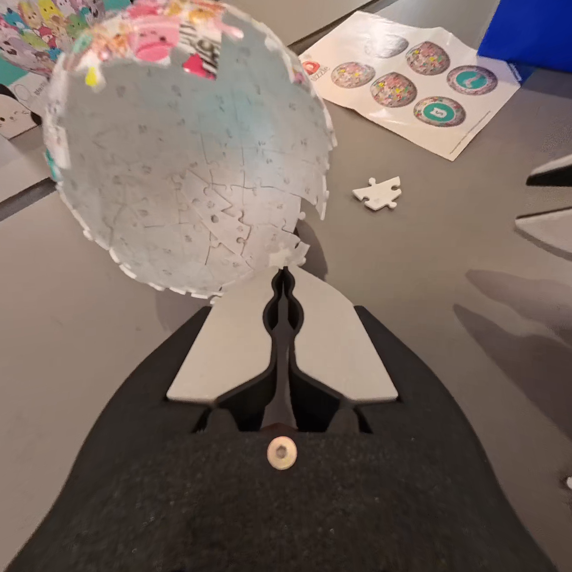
Prompt: How much farther from the camera is the half-built puzzle ball seen at (186, 161) than the spot at (201, 413)?
Response: About 0.039 meters.

Prompt: Determine whether the spot at (155, 322) is located at a distance greater than 0.1 meters from the camera. True or false?
Response: True.

Prompt: Please tell me the depth of the spot at (386, 69) as seen from the camera.
Response: About 0.251 meters.

